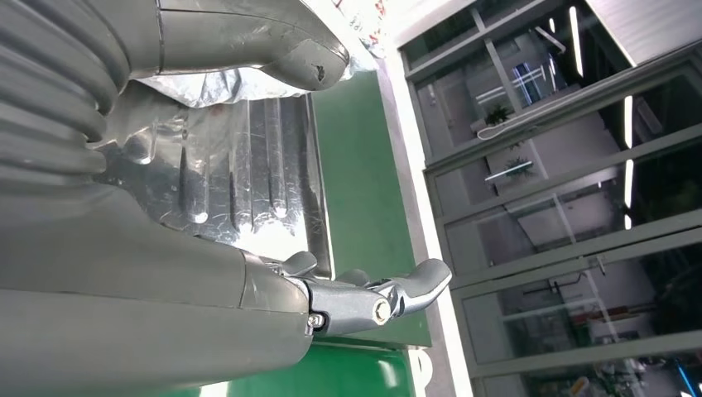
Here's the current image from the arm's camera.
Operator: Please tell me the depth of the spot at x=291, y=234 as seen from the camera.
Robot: I'd say 31.5 centimeters.
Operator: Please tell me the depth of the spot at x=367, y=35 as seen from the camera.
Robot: I'd say 59.1 centimeters.
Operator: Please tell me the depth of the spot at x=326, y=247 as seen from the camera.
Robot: I'd say 34.0 centimeters.
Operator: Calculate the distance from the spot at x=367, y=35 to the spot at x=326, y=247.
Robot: I'd say 41.1 centimeters.
